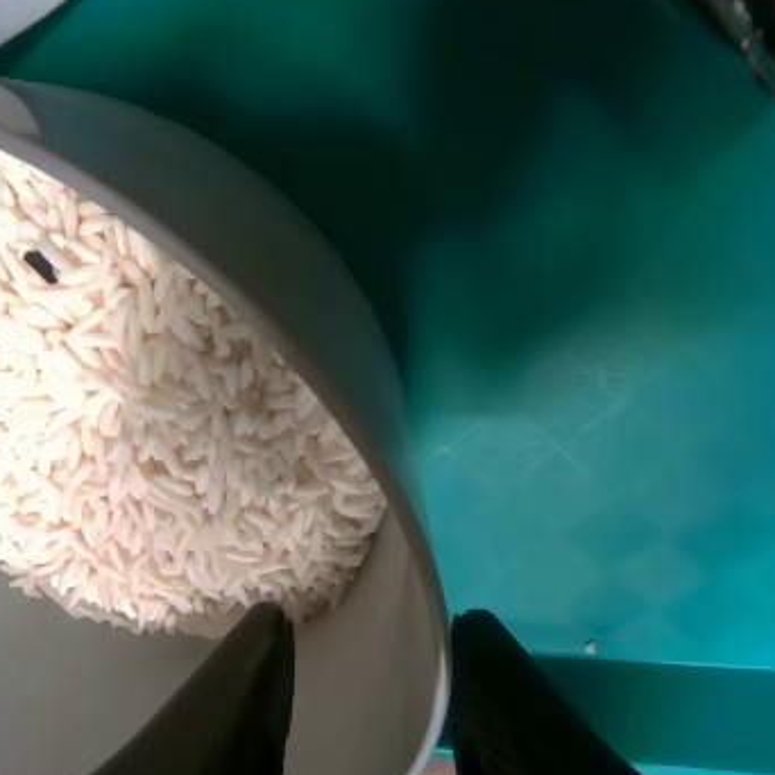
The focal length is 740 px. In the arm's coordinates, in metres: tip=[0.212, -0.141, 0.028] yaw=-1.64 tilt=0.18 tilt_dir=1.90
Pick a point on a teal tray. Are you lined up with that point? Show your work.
Teal tray: pixel (660, 302)
Spot straight below the gripper: (390, 540)
Gap right in the picture: about 0.035 m
Gap up in the picture: about 0.035 m
Picture right, in the arm's axes = (cos(yaw), sin(yaw)) = (cos(-1.64), sin(-1.64)) = (-0.069, -0.998)
Picture up, in the arm's axes = (-sin(yaw), cos(yaw)) = (0.998, -0.069)
Move = gap right * picture right + gap up * picture up = 0.035 * (-0.069, -0.998) + 0.035 * (0.998, -0.069) = (0.033, -0.037) m
Goal = tip + move = (0.212, -0.141) + (0.033, -0.037) = (0.245, -0.178) m
Distance to move = sqrt(0.033^2 + (-0.037)^2) = 0.050 m
Lined up (within 0.02 m)? 0.050 >= 0.02, so no
